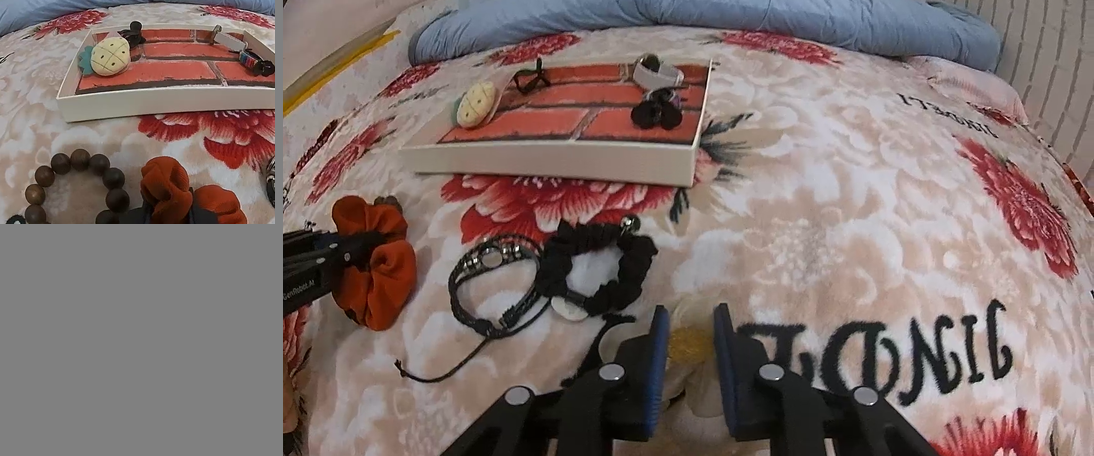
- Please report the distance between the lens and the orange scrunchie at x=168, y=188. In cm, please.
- ~8.6 cm
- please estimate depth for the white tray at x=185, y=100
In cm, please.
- ~20.7 cm
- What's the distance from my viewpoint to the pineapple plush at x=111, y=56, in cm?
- ~26.2 cm
